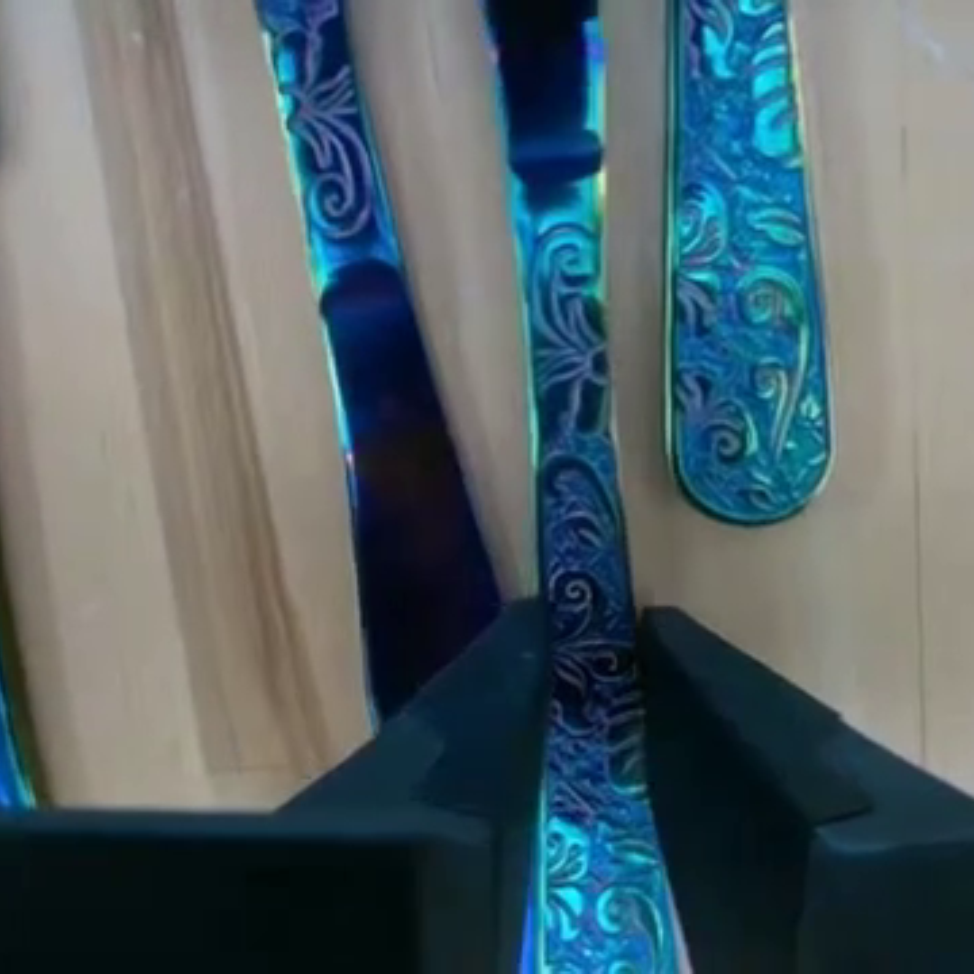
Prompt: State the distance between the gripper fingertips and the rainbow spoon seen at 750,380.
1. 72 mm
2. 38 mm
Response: 2

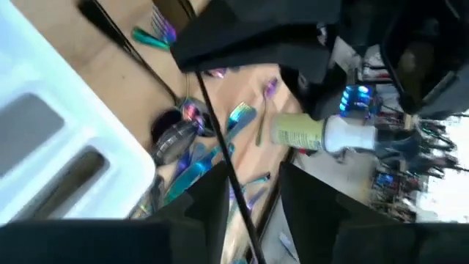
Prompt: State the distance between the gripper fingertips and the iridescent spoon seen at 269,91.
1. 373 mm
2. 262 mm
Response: 1

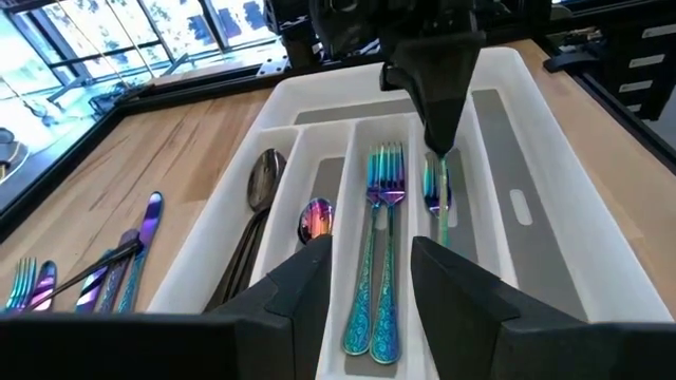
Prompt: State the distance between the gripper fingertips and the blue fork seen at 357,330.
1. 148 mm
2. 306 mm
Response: 1

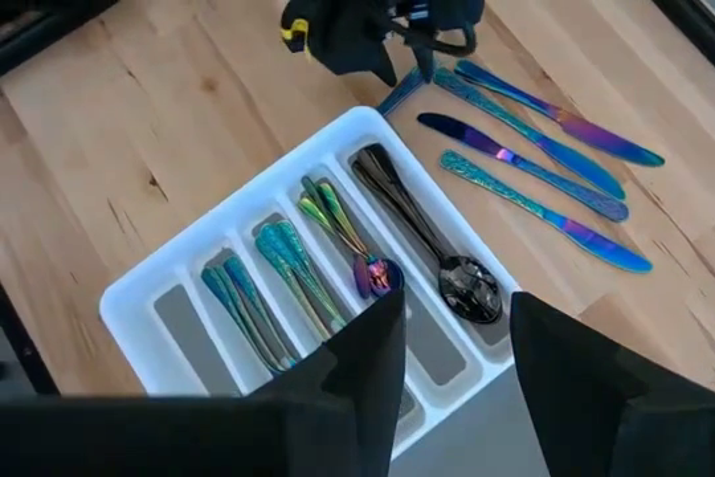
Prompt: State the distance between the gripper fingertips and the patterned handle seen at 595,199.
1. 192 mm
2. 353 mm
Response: 2

